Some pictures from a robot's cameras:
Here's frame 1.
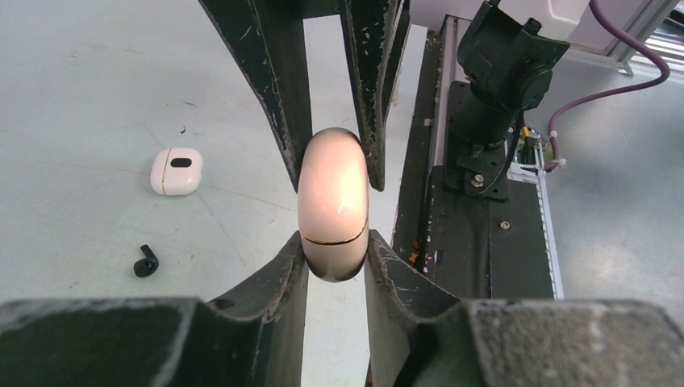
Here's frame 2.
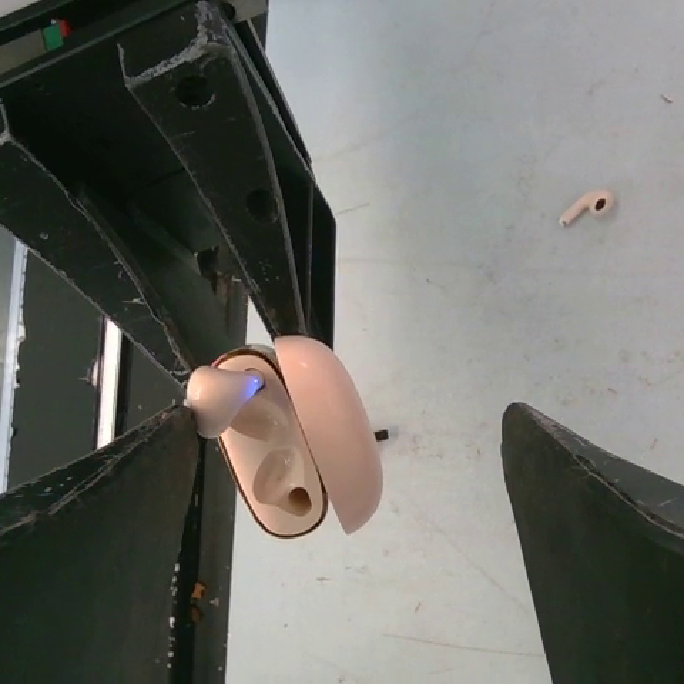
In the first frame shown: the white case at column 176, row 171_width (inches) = 2
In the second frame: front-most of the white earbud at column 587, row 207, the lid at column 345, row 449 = lid
